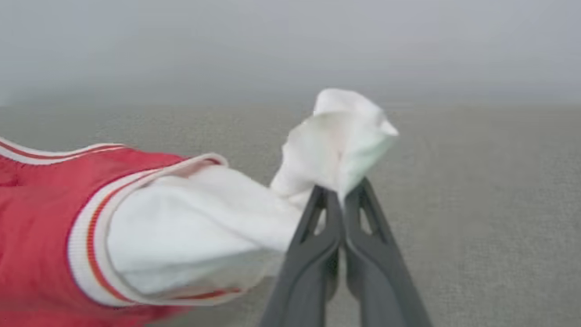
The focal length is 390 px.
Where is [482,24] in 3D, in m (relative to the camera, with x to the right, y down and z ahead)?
(0.255, -0.187, 0.480)

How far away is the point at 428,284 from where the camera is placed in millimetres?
273

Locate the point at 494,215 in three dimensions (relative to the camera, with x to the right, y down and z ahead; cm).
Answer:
(17.1, 4.3, 30.1)

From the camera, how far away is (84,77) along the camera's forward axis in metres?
0.721

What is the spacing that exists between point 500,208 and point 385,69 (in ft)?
1.056

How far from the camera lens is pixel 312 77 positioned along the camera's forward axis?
0.609m

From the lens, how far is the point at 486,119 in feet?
1.251

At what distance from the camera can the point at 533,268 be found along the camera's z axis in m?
0.266

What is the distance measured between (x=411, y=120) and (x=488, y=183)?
0.362 ft

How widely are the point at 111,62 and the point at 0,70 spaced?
252mm

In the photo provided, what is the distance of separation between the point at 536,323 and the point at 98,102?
77.9 centimetres

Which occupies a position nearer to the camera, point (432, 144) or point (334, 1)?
point (432, 144)

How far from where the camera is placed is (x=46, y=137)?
491 mm

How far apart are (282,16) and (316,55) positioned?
7.7 centimetres

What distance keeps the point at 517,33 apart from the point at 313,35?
281 mm

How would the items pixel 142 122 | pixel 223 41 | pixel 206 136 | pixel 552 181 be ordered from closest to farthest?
pixel 552 181 → pixel 206 136 → pixel 142 122 → pixel 223 41

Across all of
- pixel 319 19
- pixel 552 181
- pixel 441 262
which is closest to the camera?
pixel 441 262

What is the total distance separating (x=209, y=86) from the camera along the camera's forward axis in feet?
2.197

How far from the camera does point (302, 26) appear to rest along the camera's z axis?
0.543m

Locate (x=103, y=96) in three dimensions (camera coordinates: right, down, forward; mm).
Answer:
(-345, -125, 748)

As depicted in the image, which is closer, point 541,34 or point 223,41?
point 541,34

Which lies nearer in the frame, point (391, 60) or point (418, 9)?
point (418, 9)

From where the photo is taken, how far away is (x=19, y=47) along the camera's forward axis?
0.698 meters
